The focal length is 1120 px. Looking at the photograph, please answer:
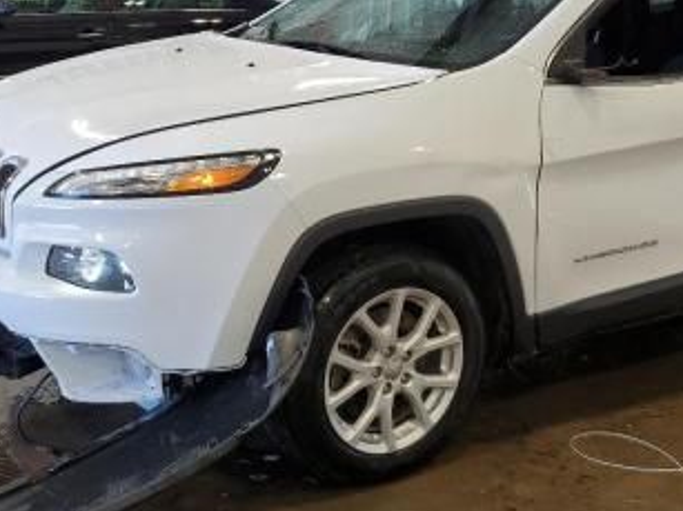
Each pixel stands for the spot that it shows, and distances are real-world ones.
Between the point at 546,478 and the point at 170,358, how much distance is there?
4.21 feet

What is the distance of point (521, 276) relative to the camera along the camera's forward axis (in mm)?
3367

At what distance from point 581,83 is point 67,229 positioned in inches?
62.5

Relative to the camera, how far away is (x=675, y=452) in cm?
366

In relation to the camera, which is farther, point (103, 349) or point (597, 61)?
point (597, 61)

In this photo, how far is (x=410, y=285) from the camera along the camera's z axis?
3196 millimetres

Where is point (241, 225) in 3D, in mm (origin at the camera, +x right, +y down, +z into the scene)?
(-254, -77, 2856)

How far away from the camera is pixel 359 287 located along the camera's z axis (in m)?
3.09

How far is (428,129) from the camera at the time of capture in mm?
3128

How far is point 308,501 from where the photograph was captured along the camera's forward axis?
129 inches

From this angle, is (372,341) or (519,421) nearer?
(372,341)

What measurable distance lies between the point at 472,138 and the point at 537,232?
0.38m

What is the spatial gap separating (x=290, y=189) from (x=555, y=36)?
1039mm

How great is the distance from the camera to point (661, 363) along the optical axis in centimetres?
443

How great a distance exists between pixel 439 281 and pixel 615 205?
2.24ft

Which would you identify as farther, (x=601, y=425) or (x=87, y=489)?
(x=601, y=425)

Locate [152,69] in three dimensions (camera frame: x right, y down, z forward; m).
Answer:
(-0.59, -0.58, 3.52)

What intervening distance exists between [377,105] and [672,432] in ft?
5.31

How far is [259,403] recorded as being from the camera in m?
2.95

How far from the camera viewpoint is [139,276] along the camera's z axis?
282 centimetres

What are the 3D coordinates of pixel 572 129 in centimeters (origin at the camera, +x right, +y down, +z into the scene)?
(70, -38, 337)
